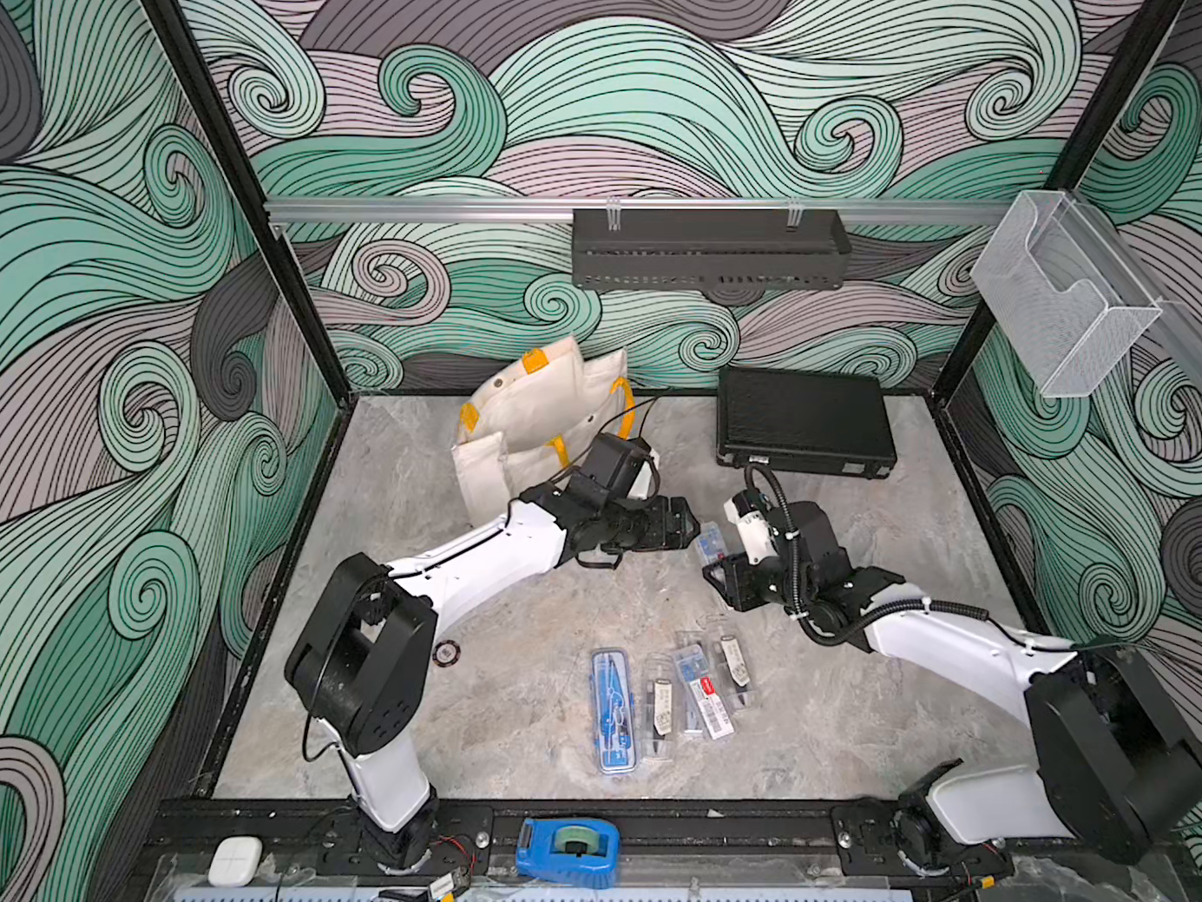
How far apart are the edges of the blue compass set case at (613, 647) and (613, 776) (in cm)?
16.2
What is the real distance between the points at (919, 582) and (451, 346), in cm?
91.6
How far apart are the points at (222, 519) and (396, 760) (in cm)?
53.0
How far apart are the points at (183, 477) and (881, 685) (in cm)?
98.1
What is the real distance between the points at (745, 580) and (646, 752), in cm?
26.0
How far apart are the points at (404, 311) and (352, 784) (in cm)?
80.5
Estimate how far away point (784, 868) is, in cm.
72.9
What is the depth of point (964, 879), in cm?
72.0
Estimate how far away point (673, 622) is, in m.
0.936
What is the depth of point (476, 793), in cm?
78.5
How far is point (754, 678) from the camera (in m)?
0.873
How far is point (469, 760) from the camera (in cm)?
81.2
